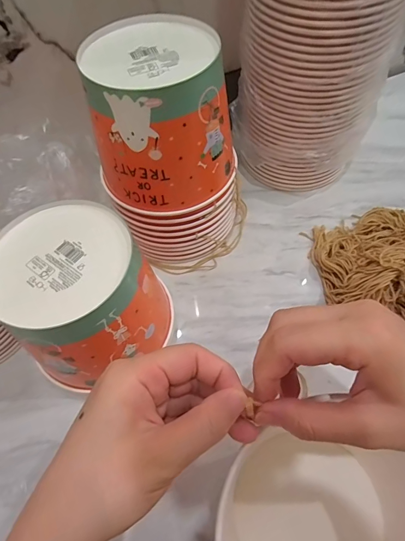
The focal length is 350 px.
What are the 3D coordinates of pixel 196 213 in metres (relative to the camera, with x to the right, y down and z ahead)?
(-0.007, -0.065, 0.399)

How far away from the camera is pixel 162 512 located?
32.6 cm

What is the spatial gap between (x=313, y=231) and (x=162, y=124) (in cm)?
26.2

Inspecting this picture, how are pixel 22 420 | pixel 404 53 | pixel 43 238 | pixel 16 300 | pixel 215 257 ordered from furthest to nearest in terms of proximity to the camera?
1. pixel 404 53
2. pixel 215 257
3. pixel 22 420
4. pixel 43 238
5. pixel 16 300

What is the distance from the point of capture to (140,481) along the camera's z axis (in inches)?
6.67

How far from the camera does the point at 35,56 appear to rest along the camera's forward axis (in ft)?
1.343

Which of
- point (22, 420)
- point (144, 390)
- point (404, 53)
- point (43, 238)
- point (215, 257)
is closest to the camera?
point (144, 390)

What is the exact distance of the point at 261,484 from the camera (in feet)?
1.029

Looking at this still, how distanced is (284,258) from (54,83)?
0.367 m

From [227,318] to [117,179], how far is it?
20.5 cm

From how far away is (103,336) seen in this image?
296mm

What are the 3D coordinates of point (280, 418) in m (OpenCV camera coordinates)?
(0.045, 0.084, 0.199)

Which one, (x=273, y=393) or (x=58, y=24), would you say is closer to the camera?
(x=273, y=393)

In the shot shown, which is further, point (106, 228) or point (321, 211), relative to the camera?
point (321, 211)

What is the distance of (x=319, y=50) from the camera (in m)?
0.354

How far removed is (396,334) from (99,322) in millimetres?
211

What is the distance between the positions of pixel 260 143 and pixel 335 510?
42.6 cm

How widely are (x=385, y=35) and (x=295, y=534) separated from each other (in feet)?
1.585

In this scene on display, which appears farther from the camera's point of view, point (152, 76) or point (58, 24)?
point (58, 24)

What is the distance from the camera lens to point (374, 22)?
33.1 cm

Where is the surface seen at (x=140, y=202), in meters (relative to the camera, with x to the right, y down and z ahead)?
(-0.069, -0.075, 0.383)

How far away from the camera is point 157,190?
366 mm

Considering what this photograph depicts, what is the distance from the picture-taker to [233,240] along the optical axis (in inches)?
18.85
